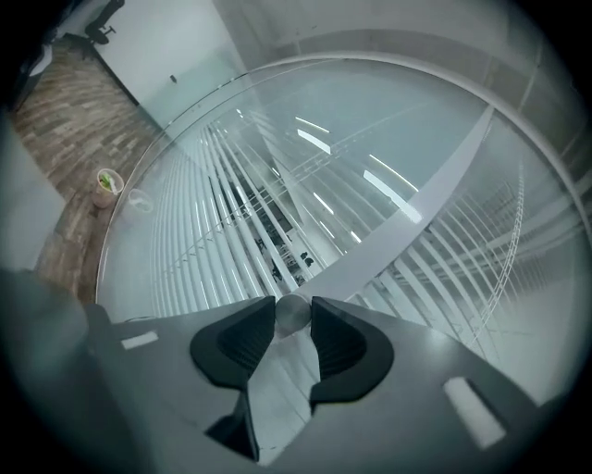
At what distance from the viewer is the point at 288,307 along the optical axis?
3.96 inches

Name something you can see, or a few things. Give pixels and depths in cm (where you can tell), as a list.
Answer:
- small round silvery metal knob (293, 314): 9.9 cm
- gaps (268, 222)
- white vertical window post (416, 215)
